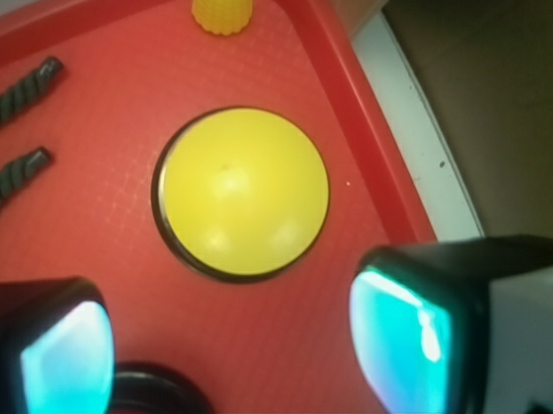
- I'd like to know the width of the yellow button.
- 2.8 inches
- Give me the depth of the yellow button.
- 5.2 inches
